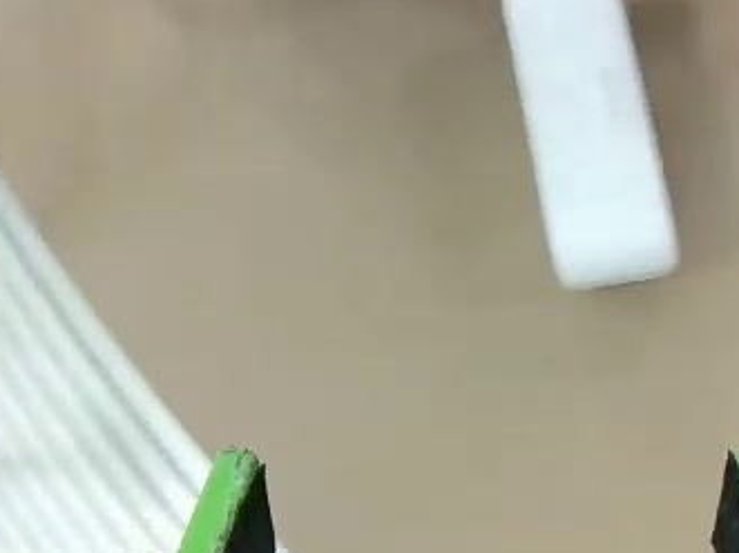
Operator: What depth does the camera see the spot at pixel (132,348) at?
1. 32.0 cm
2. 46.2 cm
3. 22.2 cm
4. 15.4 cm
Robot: 2
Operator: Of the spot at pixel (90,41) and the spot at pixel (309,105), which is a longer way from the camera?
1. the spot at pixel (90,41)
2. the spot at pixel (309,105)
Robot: 1
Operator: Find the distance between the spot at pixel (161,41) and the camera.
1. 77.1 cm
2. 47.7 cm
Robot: 2
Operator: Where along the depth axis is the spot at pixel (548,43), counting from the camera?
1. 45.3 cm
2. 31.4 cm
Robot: 2
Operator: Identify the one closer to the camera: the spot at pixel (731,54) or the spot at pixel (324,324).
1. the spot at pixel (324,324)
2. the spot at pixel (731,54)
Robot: 2
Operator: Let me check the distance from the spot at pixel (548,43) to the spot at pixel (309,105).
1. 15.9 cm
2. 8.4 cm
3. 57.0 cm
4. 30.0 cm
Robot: 1
